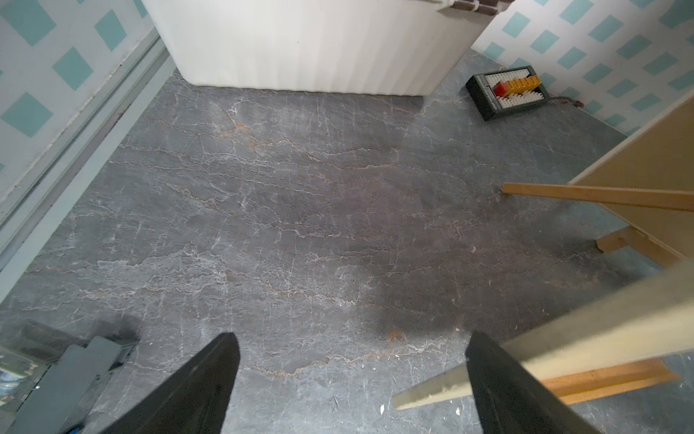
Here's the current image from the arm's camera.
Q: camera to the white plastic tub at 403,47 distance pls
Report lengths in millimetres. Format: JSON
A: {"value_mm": 249}
